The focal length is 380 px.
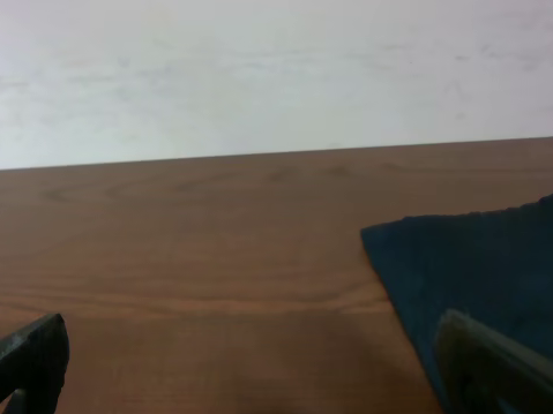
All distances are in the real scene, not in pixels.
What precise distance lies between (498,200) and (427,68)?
0.696 ft

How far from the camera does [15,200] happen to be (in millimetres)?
514

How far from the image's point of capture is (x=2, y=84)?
547 mm

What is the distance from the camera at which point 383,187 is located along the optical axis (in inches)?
19.43

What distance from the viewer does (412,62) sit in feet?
1.772

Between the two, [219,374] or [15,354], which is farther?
[219,374]

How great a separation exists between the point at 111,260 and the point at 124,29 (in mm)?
336

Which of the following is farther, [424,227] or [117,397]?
[424,227]

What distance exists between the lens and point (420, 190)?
0.483m

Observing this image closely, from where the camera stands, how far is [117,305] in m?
0.332

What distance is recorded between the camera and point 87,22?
0.507m

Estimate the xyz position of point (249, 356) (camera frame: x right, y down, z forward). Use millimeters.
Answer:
(-20, 114, 283)

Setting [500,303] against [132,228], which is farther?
[132,228]

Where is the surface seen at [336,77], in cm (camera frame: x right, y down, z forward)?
(8.6, -18.7, 54.8)

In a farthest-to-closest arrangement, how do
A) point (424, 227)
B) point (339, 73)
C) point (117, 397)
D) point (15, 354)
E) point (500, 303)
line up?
point (339, 73)
point (424, 227)
point (500, 303)
point (117, 397)
point (15, 354)

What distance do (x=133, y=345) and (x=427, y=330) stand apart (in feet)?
0.762

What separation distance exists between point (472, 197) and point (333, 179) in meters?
0.169

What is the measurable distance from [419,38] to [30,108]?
1.947 ft

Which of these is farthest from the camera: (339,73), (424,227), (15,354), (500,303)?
(339,73)

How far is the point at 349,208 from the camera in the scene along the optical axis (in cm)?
45.6

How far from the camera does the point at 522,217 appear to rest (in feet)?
1.374

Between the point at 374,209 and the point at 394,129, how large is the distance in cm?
19.2

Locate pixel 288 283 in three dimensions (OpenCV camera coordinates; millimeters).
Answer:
(10, 71, 350)
